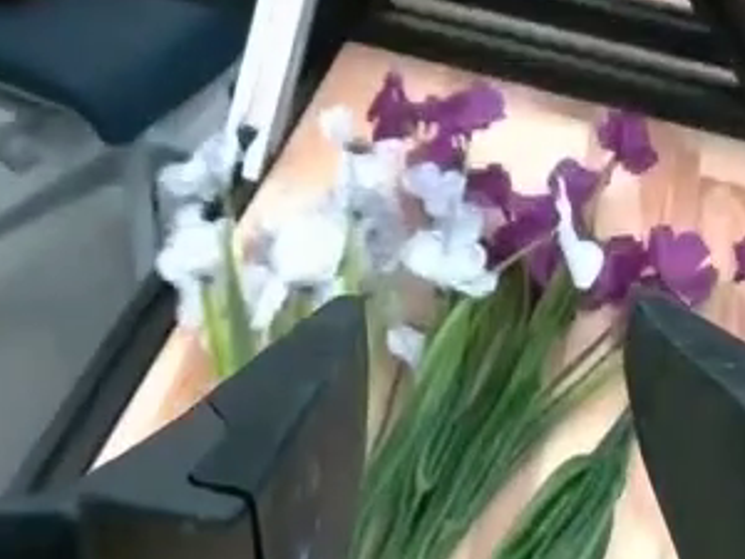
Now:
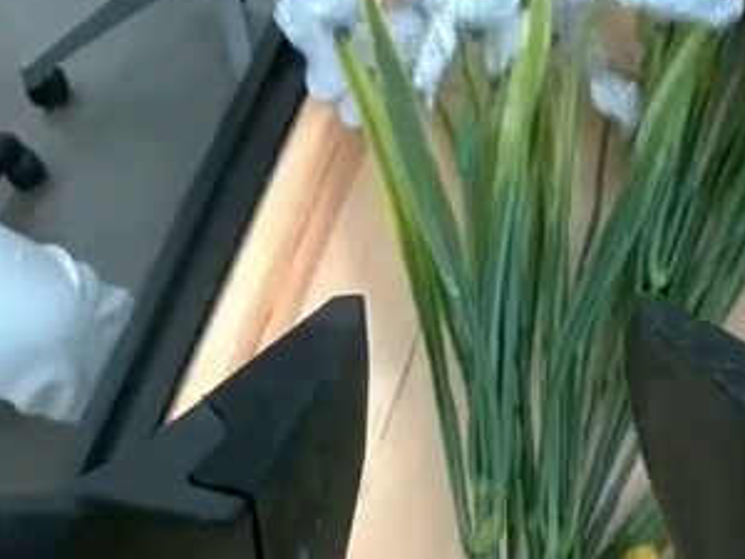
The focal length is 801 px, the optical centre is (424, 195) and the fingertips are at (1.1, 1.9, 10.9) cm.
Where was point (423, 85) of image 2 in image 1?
[260, 326]
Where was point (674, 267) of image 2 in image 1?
[438, 476]
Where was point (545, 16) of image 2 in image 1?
[355, 281]
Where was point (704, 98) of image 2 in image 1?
[476, 344]
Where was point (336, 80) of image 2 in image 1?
[198, 316]
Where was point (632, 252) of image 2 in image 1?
[404, 462]
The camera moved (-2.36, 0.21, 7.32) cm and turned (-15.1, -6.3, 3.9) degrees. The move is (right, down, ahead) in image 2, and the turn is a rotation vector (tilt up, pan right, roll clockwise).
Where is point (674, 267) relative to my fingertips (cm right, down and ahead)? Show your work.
In image 1: (438, 476)
Lens distortion: small
Corrected for the turn = (438, 476) rotated by (15.1, 6.3, -3.9) degrees = (535, 251)
Disparity in x = 535 - 674 = -139 px
Pixels from centre = 535 - 424 = 111 px
Depth = (focal length · move right - pixels from centre · move ahead) / disparity = (801 · (-2.36) - 111 · 7.32) / (-139) = (-1890.36 - 812.52) / (-139) = -2702.88 / (-139) = 19.4 cm
Right of the camera = (x - centre x) · depth / focal length = (674 - 424) · 19.4 / 801 = 6.1 cm
Down from the camera = (y - centre y) · depth / focal length = (267 - 195) · 19.4 / 801 = 1.7 cm
From the fingertips = (right, down, depth) - fingertips = (6.1, 1.7, 19.4) - (1.1, 1.9, 10.9) = (5.0, -0.2, 8.5) cm
Between the fingers? no
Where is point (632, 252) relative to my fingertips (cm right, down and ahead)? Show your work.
In image 1: (404, 462)
Lens distortion: small
Corrected for the turn = (404, 462) rotated by (15.1, 6.3, -3.9) degrees = (502, 240)
Disparity in x = 502 - 632 = -130 px
Pixels from centre = 502 - 424 = 78 px
Depth = (focal length · move right - pixels from centre · move ahead) / disparity = (801 · (-2.36) - 78 · 7.32) / (-130) = (-1890.36 - 570.96) / (-130) = -2461.32 / (-130) = 18.9 cm
Right of the camera = (x - centre x) · depth / focal length = (632 - 424) · 18.9 / 801 = 4.9 cm
Down from the camera = (y - centre y) · depth / focal length = (252 - 195) · 18.9 / 801 = 1.3 cm
From the fingertips = (right, down, depth) - fingertips = (4.9, 1.3, 18.9) - (1.1, 1.9, 10.9) = (3.8, -0.6, 8.0) cm
Between the fingers? no
